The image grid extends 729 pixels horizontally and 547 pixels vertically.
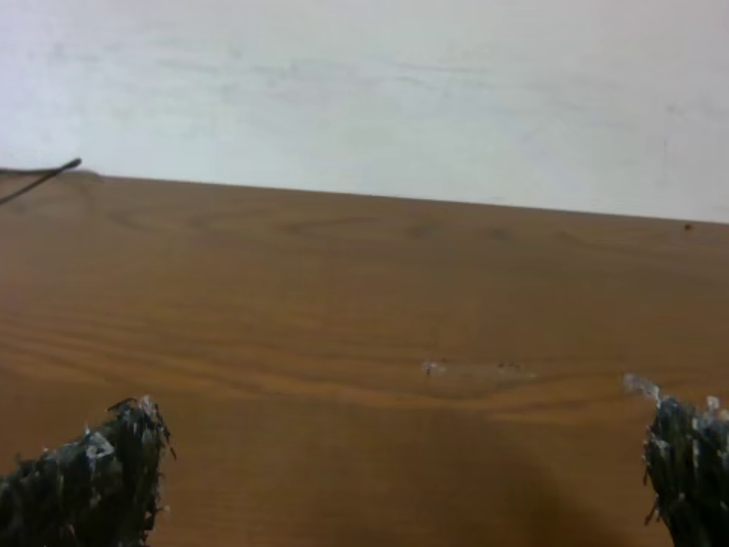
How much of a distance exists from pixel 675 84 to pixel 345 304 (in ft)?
1.396

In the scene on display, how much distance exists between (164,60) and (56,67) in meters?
0.131

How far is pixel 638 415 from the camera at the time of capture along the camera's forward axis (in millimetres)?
318

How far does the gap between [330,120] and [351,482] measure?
418 millimetres

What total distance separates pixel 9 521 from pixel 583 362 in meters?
0.367

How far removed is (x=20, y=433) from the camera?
300 millimetres

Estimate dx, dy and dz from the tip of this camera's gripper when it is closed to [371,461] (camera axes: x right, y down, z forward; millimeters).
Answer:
(-1, 75, 193)

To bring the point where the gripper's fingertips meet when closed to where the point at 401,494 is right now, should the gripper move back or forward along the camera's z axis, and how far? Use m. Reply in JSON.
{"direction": "forward", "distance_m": 0.174}

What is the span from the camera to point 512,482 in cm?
27.5

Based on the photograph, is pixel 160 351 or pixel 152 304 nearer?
pixel 160 351

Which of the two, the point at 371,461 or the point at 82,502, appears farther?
the point at 371,461

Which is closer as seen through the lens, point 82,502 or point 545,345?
point 82,502

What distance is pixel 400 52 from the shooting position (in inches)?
20.68

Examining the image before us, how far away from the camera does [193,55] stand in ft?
1.818

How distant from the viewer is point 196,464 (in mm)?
285

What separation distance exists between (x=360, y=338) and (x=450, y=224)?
0.738ft

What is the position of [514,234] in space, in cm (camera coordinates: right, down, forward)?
(16.6, -4.3, 53.6)

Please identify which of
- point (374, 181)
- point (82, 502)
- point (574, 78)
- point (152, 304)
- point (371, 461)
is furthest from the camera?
point (374, 181)

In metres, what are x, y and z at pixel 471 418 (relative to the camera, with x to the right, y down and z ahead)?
(0.070, 0.094, 0.315)

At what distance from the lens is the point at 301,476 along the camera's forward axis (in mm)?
278

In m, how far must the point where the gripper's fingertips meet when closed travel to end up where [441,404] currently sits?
0.241

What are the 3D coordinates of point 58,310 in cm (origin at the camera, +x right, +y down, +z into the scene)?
(-24.2, 3.0, 40.3)

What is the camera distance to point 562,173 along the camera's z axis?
56.8cm

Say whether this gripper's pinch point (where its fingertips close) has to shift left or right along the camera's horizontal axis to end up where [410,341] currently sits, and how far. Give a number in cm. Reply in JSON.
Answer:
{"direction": "right", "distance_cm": 3.1}

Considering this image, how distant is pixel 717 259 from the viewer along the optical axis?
503 millimetres

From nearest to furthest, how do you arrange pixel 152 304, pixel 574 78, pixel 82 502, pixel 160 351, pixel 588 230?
pixel 82 502 → pixel 160 351 → pixel 152 304 → pixel 574 78 → pixel 588 230

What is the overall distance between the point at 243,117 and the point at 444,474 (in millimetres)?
463
